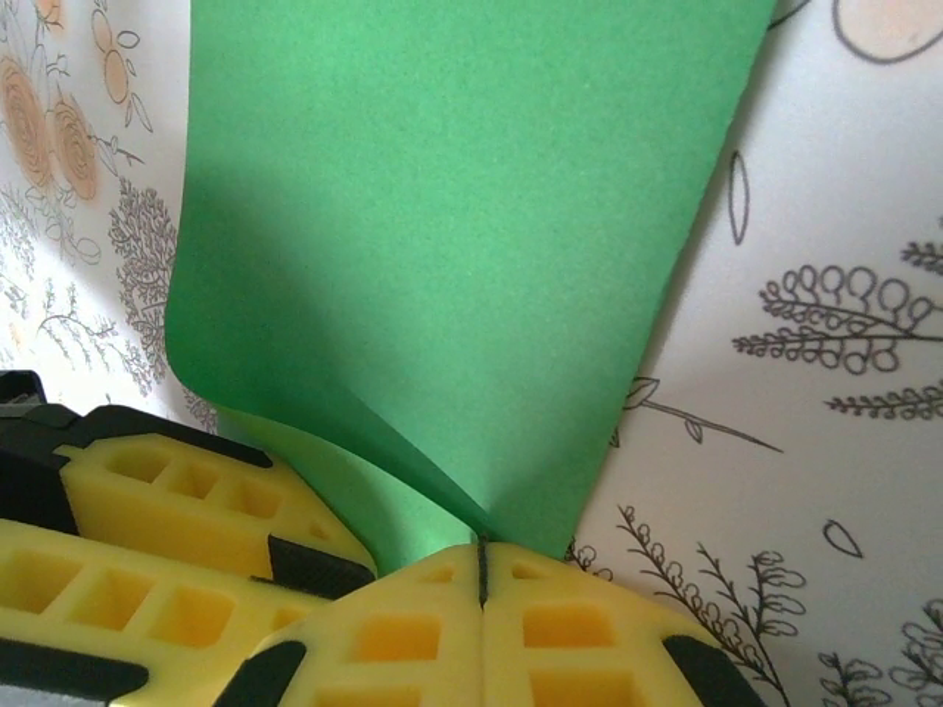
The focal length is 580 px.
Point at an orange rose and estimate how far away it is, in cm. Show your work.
Pixel: (74, 143)
Opposite edges: (71, 99), (80, 196)
Apparent size = sqrt((80 - 71)^2 + (196 - 99)^2) = 97 px
Real size: about 2.7 cm
Distance from the camera = focal length * real size / apparent size = 580 * 2.7 / 97 = 16.1 cm
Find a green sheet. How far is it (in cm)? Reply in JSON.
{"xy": [444, 192], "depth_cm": 7.8}
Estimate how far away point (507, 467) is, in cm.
8.4
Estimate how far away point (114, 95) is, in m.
0.136
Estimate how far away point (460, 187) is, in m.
0.076
